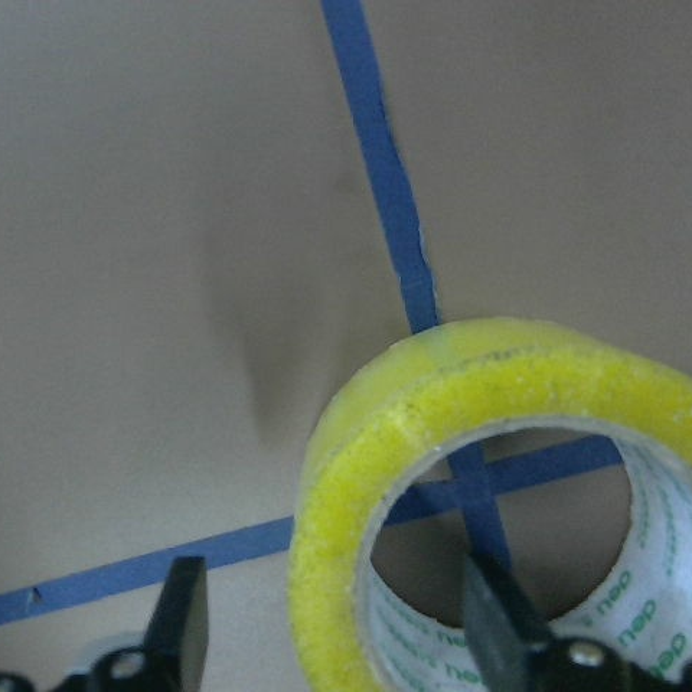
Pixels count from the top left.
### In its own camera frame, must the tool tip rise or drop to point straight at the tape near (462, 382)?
Up.

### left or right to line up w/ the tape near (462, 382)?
Right.

